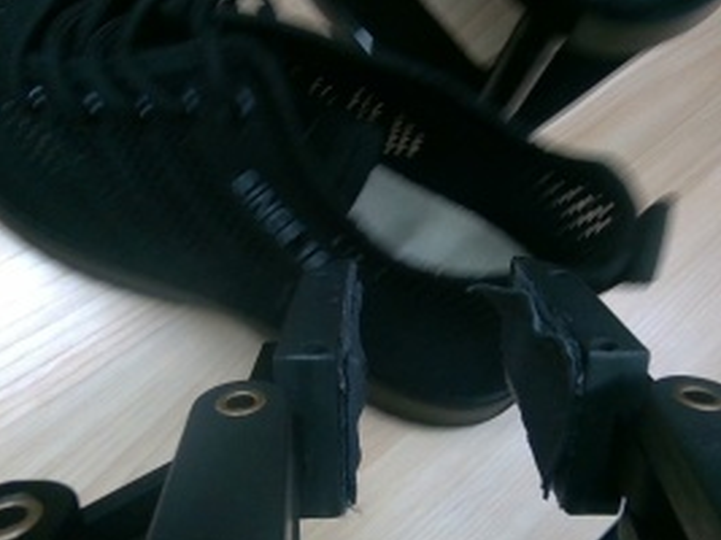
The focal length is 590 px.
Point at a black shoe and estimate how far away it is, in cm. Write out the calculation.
Position in the image: (166, 133)
Edges: (175, 296), (297, 31)
Size in pixels = sqrt((297 - 175)^2 + (296 - 31)^2) = 292 px
True size: about 10.1 cm
Distance = focal length * true size / size in pixels = 590 * 10.1 / 292 = 20.4 cm
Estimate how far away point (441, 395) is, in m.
0.211
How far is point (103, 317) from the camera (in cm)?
22.4
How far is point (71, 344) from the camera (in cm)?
22.0
